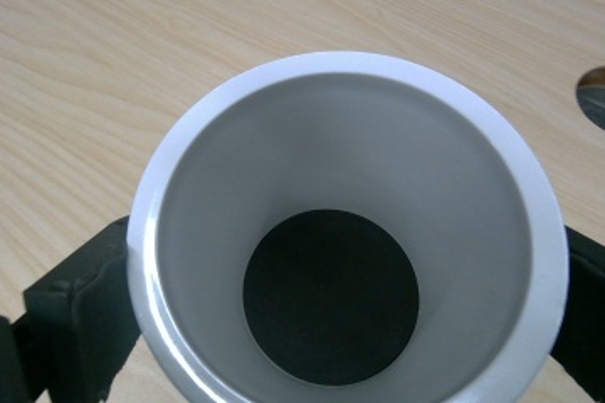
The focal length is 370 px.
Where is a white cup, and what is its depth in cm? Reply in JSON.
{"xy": [347, 252], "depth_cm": 13.0}
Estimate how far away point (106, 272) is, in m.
0.063
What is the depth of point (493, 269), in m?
0.075
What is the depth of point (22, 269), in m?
0.172
